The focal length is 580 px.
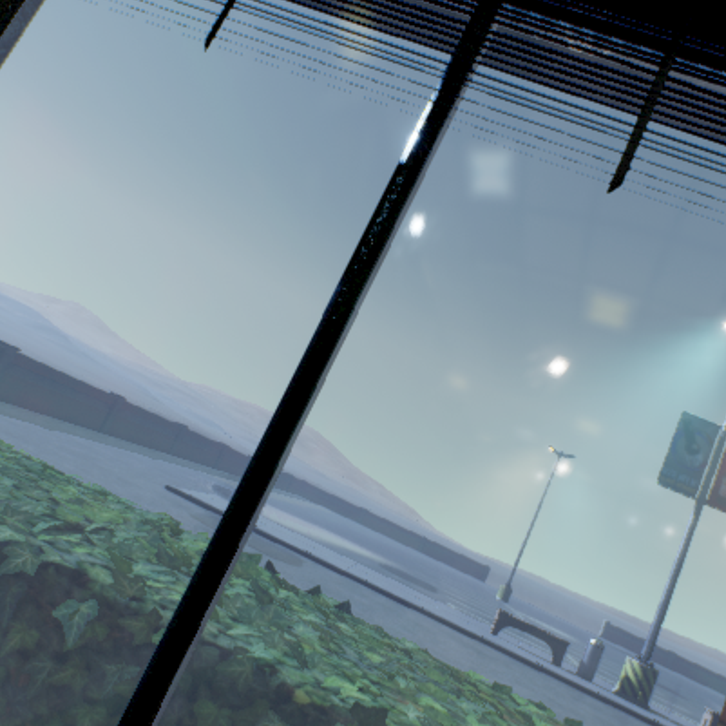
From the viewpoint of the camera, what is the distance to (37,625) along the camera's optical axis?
118 centimetres

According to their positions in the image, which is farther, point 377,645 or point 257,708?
point 377,645

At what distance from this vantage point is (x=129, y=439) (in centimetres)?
2373

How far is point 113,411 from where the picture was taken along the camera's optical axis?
2180 centimetres

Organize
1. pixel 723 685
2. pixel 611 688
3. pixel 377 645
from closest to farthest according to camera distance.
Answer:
pixel 377 645 < pixel 611 688 < pixel 723 685

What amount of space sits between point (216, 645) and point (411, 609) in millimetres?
12382

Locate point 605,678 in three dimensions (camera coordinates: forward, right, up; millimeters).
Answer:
(16549, 7342, -9568)

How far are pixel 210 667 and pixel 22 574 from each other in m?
0.45

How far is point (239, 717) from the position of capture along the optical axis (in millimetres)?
1067

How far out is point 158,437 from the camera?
2588 centimetres

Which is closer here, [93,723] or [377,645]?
[93,723]

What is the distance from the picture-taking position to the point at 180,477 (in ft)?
60.9

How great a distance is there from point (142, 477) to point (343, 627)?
44.6 feet

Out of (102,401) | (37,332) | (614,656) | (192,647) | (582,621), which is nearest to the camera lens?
(192,647)

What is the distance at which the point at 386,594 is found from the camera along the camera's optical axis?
41.2 ft

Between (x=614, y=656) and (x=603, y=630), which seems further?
(x=603, y=630)

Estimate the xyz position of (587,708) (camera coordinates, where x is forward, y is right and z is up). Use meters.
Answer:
(9.86, 4.06, -6.28)

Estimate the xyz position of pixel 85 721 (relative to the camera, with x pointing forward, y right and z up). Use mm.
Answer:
(1104, -545, -709)

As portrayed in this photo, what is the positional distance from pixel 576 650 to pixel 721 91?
23.8 metres

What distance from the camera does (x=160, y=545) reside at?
1.57m

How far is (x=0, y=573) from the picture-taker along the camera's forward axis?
1.17 m

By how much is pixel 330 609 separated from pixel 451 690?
524 millimetres

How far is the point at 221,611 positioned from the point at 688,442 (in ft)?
51.9
